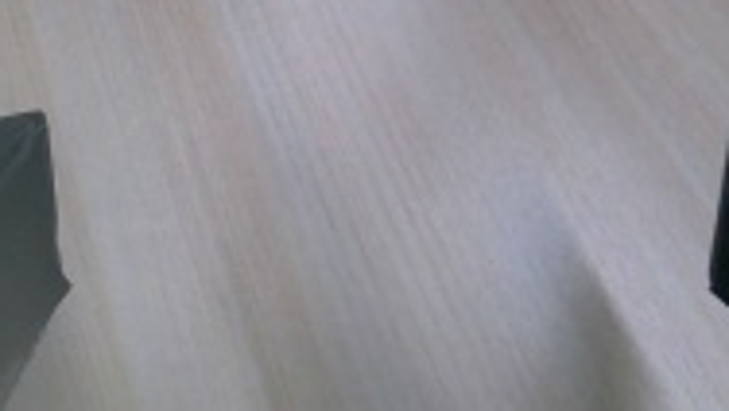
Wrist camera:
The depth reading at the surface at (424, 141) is 14.1 cm.
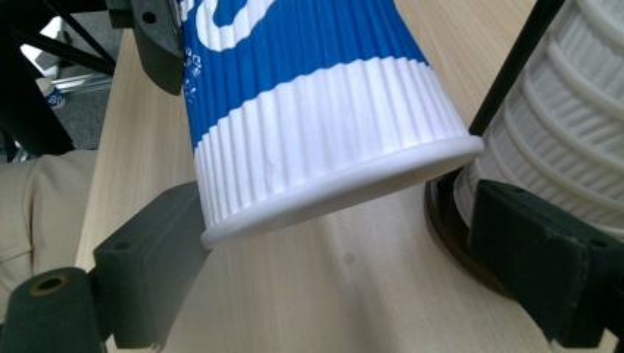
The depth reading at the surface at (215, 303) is 16.3 cm.
